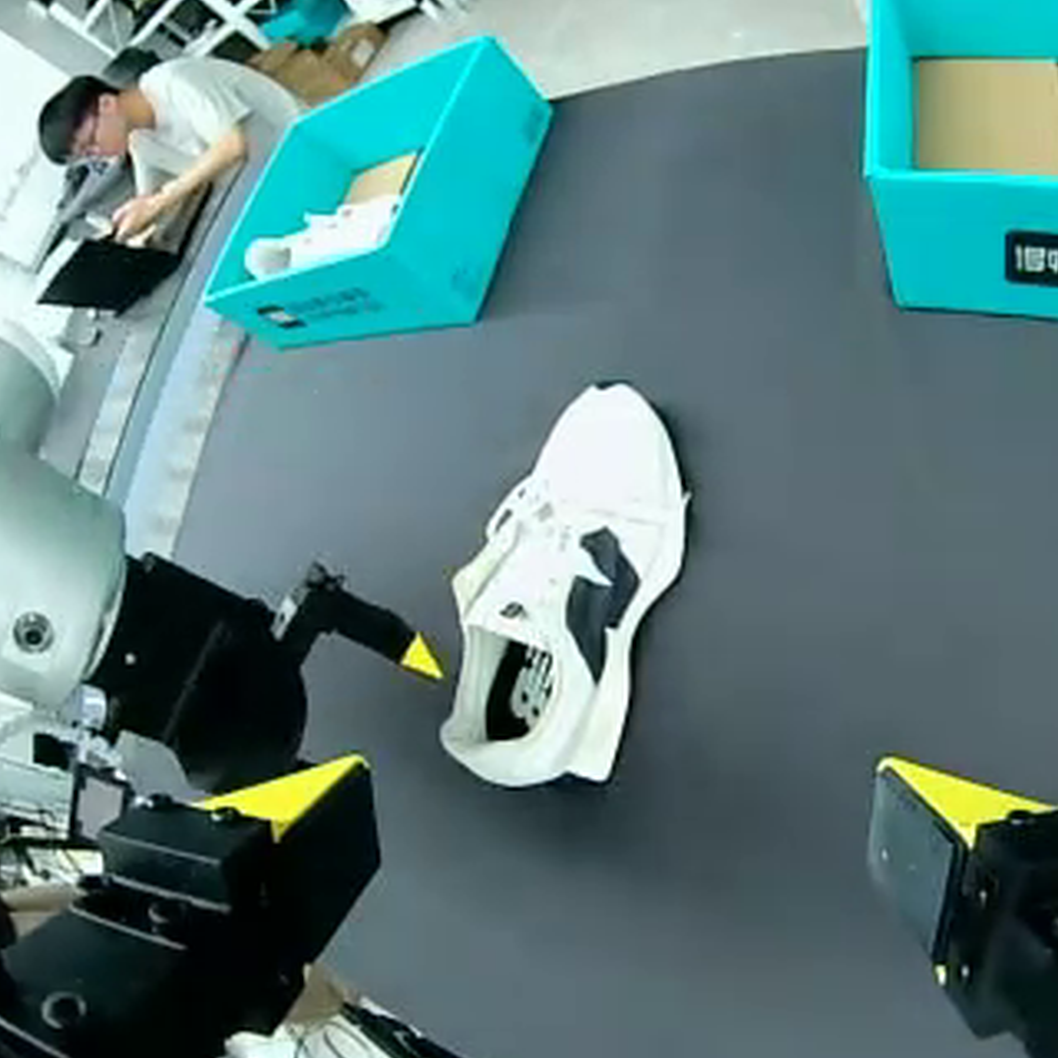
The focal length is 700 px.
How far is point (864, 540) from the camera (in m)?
0.434
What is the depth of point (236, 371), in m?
0.877
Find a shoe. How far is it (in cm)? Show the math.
Pixel: (586, 540)
Opposite edges: (495, 783), (629, 389)
Size in pixels = √((629 - 495)² + (783 - 389)²) = 416 px
Actual size ≈ 28.4 cm
Depth = focal length · actual size / size in pixels = 700 · 28.4 / 416 = 47.8 cm
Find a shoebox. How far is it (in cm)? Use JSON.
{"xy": [461, 110], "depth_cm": 58.5}
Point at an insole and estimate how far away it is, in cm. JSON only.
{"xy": [520, 689], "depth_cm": 46.3}
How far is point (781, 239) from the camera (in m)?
0.526
